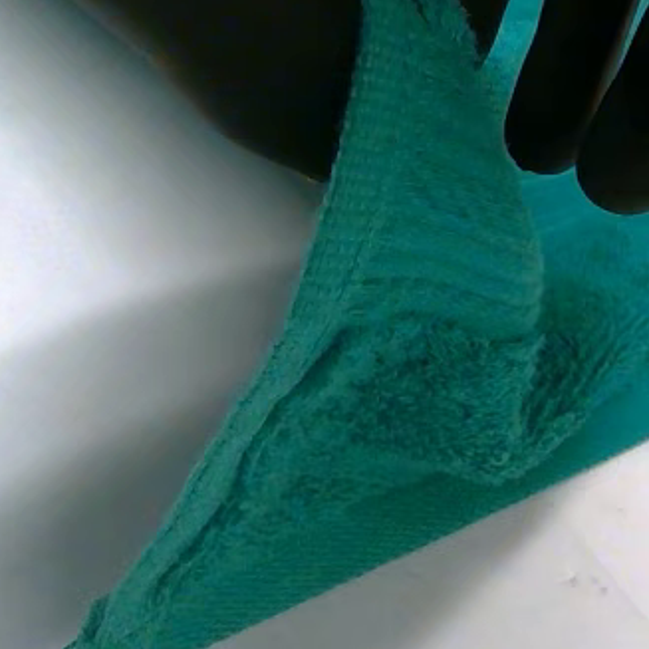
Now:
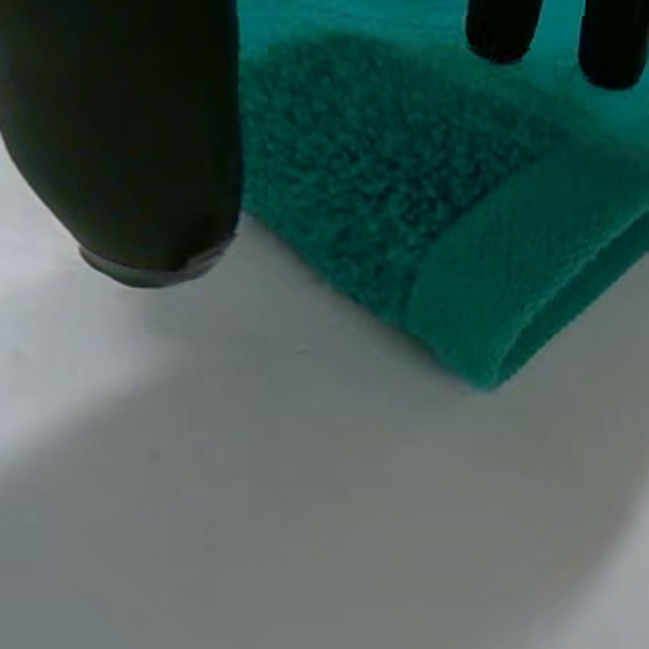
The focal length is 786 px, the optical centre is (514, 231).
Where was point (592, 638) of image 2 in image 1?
out of view
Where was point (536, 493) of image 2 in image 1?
out of view
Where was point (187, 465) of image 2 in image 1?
out of view
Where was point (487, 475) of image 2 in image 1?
out of view
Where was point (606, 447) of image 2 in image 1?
out of view
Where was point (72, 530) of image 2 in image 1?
out of view
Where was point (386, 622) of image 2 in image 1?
out of view
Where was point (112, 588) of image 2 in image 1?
out of view
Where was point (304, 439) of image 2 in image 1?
out of view
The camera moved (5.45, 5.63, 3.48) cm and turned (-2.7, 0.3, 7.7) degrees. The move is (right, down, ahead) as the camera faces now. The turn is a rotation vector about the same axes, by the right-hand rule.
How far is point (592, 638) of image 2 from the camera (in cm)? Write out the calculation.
Same point in image 1: out of view, so can't triangulate
Estimated depth ≈ 11.4 cm
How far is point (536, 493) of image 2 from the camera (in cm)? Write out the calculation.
Same point in image 1: out of view, so can't triangulate
Estimated depth ≈ 12.7 cm
